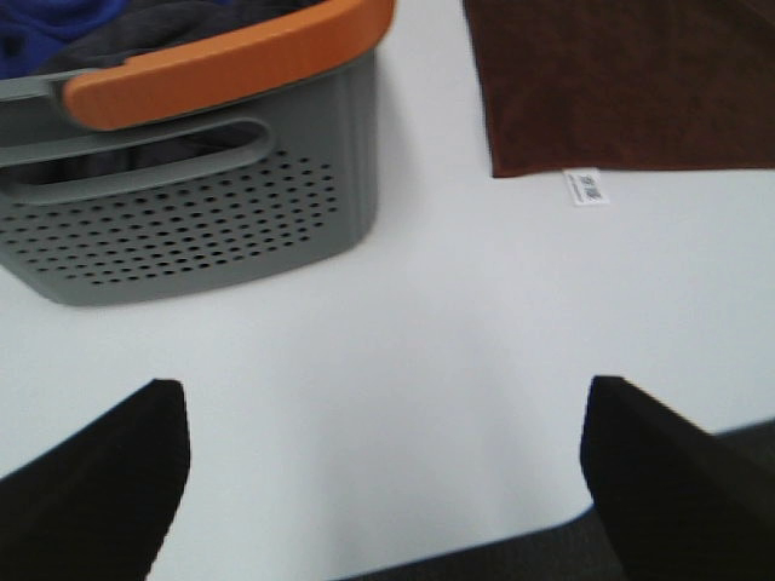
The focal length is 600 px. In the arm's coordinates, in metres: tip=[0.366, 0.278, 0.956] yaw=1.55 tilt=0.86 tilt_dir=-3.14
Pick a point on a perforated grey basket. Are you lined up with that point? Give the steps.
Perforated grey basket: at (268, 206)
Where the gripper would land if lowered straight down: (387, 527)
Offset right in the image ≈ -0.065 m
Offset up in the image ≈ 0.153 m
Image right, in the arm's axes = (cos(yaw), sin(yaw)) = (cos(1.55), sin(1.55)) = (0.021, 1.000)
Image up, in the arm's axes = (-sin(yaw), cos(yaw)) = (-1.000, 0.021)
Move = offset right × image right + offset up × image up = -0.065 × (0.021, 1.000) + 0.153 × (-1.000, 0.021) = (-0.154, -0.062) m
Goal = tip + move = (0.366, 0.278) + (-0.154, -0.062) = (0.212, 0.216) m
Distance to move = √((-0.154)² + (-0.062)²) = 0.166 m
Lined up (within 0.02 m)? 0.166 ≥ 0.02, so no
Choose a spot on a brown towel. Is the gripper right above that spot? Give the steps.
Brown towel: at (601, 84)
Where the gripper would land if lowered straight down: (387, 527)
Offset right in the image ≈ 0.169 m
Offset up in the image ≈ 0.327 m
Image right, in the arm's axes = (cos(yaw), sin(yaw)) = (cos(1.55), sin(1.55)) = (0.021, 1.000)
Image up, in the arm's axes = (-sin(yaw), cos(yaw)) = (-1.000, 0.021)
Move = offset right × image right + offset up × image up = 0.169 × (0.021, 1.000) + 0.327 × (-1.000, 0.021) = (-0.323, 0.176) m
Goal = tip + move = (0.366, 0.278) + (-0.323, 0.176) = (0.043, 0.454) m
Distance to move = √((-0.323)² + 0.176²) = 0.368 m
Lined up (within 0.02 m)? 0.368 ≥ 0.02, so no
